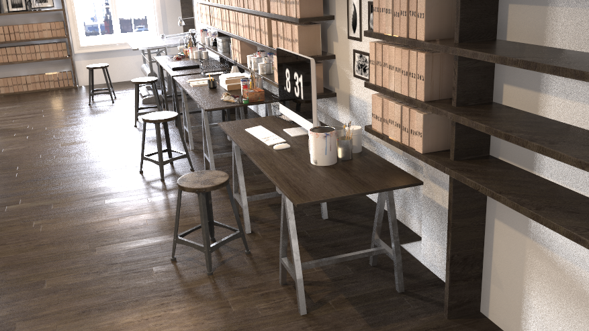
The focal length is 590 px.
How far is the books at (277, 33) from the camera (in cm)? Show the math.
Opposite edges: (276, 20), (278, 47)
Physical size ≈ 21.6 cm
Size in pixels = sqrt((278 - 276)^2 + (47 - 20)^2) = 27 px
Depth = focal length * physical size / size in pixels = 590 * 21.6 / 27 = 472.0 cm
